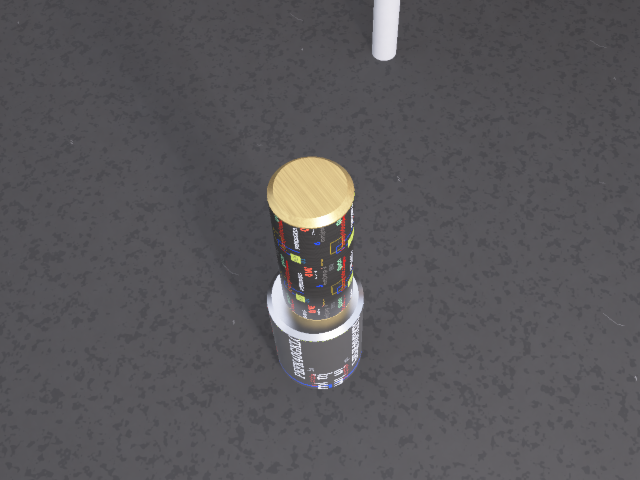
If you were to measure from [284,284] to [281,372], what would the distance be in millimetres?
150

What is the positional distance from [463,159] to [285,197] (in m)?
0.365

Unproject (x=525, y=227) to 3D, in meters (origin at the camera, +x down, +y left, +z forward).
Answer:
(-0.012, -0.201, 0.692)

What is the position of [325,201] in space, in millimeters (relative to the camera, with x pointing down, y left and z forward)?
(-23, -3, 419)

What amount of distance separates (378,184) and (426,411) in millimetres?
240

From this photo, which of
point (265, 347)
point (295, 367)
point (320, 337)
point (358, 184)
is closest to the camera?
point (320, 337)

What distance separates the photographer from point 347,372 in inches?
23.56

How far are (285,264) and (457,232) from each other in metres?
0.276

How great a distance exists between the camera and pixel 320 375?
1.903 ft

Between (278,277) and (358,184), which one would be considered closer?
(278,277)

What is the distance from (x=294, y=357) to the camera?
1.835ft

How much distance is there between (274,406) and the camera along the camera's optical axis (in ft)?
1.987

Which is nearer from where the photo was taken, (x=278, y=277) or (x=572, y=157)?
(x=278, y=277)

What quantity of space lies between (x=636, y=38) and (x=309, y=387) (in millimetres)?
565

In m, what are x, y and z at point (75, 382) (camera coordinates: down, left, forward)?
(0.125, 0.215, 0.623)

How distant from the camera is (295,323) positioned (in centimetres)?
52.5

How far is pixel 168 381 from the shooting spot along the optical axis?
62.1 cm

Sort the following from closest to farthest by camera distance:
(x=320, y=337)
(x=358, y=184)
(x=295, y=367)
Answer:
(x=320, y=337) < (x=295, y=367) < (x=358, y=184)

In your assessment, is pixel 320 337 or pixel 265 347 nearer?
pixel 320 337

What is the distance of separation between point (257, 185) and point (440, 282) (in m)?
0.212

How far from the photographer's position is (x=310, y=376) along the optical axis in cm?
58.3

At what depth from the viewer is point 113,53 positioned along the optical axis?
0.838 m

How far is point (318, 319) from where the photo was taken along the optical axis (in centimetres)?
52.0
